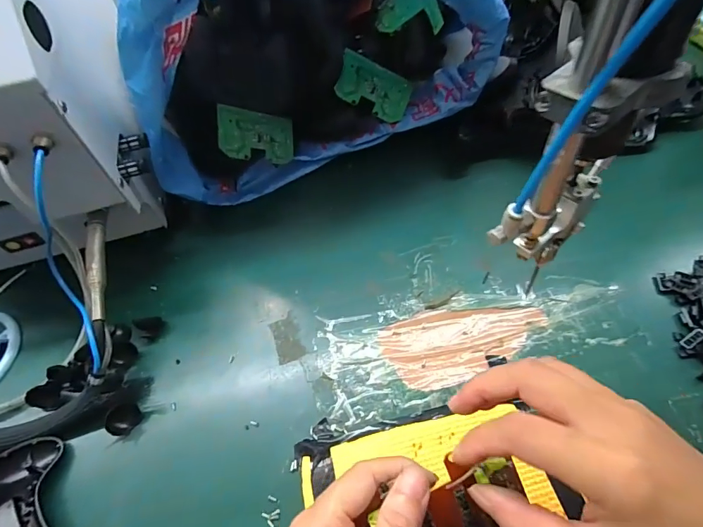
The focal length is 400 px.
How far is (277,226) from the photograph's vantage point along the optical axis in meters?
0.505

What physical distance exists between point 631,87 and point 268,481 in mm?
330

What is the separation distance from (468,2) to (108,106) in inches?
13.92

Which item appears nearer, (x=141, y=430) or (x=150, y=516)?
(x=150, y=516)

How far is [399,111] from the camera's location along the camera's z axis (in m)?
0.485

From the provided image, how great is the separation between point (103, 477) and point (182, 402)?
0.254 feet

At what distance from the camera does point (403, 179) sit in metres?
0.497

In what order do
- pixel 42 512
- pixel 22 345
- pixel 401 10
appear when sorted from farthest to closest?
pixel 401 10
pixel 22 345
pixel 42 512

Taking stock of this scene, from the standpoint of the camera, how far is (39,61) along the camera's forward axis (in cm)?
28.5

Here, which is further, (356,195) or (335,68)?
(356,195)

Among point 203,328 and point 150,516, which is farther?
point 203,328

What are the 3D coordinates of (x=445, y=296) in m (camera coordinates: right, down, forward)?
(0.091, 0.033, 0.392)

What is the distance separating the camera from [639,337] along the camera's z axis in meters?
0.358

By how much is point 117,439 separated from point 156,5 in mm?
349

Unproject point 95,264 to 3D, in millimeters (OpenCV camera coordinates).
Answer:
(-228, 1, 359)

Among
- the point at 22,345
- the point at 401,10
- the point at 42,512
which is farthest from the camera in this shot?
the point at 401,10

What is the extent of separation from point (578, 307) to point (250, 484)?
0.326 m

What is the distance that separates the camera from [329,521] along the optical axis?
0.184m

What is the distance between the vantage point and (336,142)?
0.490m

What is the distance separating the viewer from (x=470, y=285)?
15.72 inches

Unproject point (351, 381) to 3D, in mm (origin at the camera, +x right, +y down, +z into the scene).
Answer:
(0, 103, 350)

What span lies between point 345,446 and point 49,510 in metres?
0.233

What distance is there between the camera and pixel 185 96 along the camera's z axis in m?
0.460
